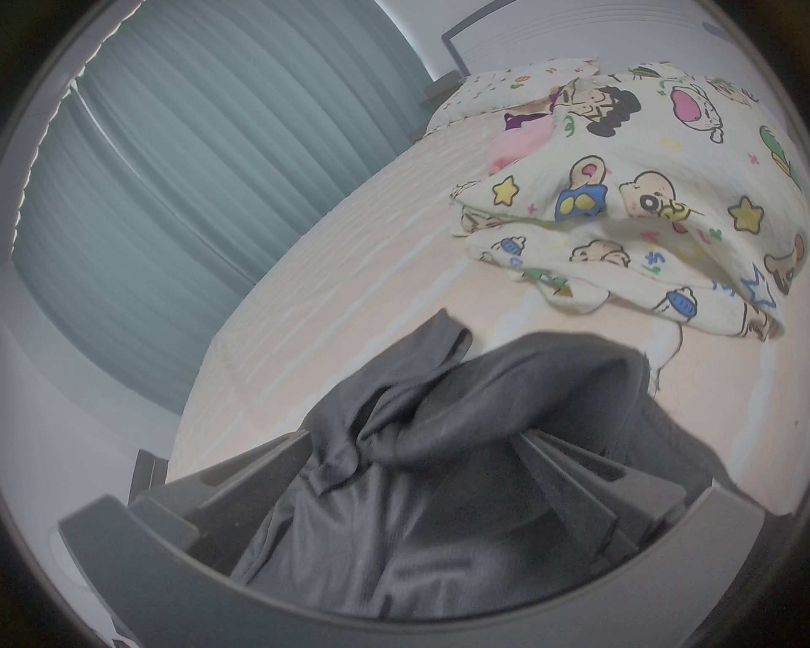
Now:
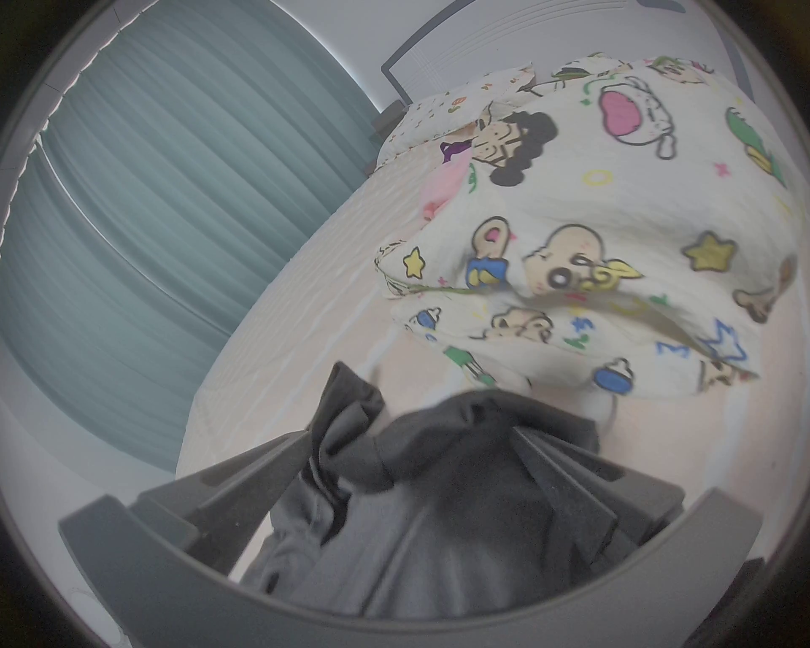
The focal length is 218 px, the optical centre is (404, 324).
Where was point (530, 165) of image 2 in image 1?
[620, 125]
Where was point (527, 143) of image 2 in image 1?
[617, 109]
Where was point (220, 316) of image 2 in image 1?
[248, 264]
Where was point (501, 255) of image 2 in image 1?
[600, 182]
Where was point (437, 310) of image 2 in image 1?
[522, 239]
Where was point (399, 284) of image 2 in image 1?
[478, 215]
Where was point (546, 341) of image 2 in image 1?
[627, 265]
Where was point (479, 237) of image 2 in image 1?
[577, 170]
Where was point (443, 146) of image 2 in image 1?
[507, 116]
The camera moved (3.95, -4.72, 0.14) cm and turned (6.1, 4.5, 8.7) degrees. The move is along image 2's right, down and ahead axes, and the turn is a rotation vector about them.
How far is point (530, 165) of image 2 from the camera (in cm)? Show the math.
Match in image 1: (620, 125)
Lens distortion: too large to triangulate
Estimated depth ≈ 8.0 cm
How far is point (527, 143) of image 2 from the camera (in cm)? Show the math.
Match in image 1: (617, 109)
Lens distortion: too large to triangulate
Estimated depth ≈ 7.8 cm
